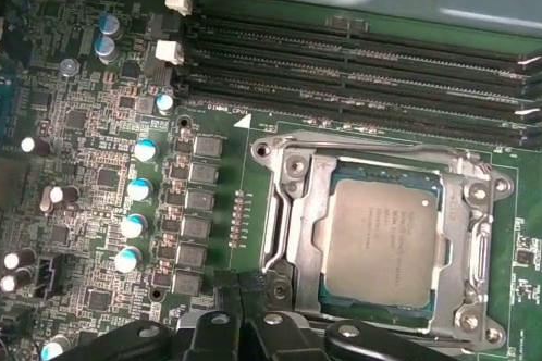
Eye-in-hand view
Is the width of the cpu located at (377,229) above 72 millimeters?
no
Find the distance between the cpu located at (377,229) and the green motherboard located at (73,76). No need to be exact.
133 millimeters
